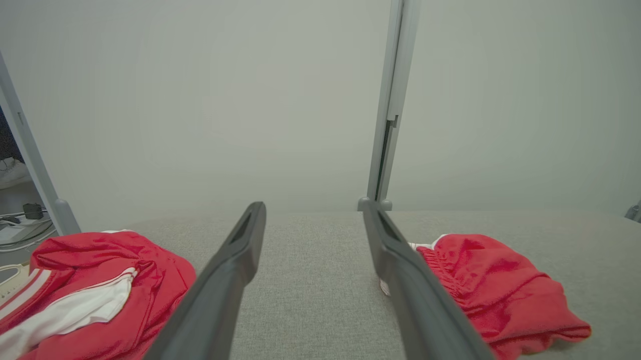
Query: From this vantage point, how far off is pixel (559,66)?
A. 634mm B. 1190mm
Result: A.
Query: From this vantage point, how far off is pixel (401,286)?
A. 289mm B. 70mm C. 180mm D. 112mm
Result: B.
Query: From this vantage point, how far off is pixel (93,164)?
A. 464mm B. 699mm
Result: B.
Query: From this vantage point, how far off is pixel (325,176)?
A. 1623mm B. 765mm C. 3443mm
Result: B.
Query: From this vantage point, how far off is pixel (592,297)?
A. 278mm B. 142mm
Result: A.
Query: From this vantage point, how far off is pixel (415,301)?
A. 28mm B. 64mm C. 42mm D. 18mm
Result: B.
